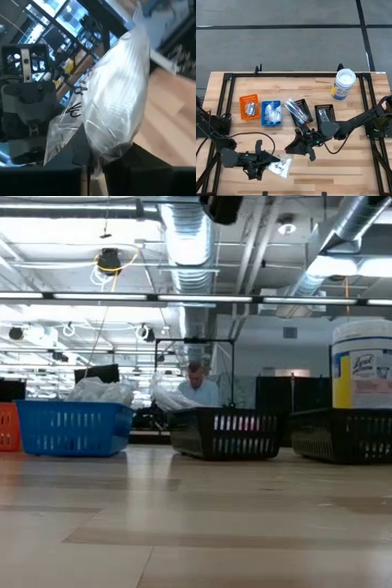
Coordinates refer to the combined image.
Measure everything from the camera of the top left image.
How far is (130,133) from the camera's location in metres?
0.07

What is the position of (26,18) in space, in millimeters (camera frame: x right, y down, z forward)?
(-1384, -1553, 3314)

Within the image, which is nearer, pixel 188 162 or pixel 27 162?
pixel 27 162

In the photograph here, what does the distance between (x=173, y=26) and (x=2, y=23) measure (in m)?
3.62

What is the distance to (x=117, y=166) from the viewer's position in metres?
0.07

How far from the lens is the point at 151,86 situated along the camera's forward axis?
605 mm

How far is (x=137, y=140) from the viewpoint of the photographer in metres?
0.48

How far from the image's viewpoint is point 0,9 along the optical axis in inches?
127.12

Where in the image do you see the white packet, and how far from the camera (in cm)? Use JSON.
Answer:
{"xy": [94, 149], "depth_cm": 7.4}

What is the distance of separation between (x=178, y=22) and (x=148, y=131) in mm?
464

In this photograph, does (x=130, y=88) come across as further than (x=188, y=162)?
No

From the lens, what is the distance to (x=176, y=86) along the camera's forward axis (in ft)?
1.65

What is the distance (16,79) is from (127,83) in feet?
0.56

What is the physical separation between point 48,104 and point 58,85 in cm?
185.5

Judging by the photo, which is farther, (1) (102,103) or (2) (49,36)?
(2) (49,36)

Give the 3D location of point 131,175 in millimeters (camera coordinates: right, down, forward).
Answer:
(10, 24, 55)

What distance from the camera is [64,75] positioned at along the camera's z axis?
2041mm

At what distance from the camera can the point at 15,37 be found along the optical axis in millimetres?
3422
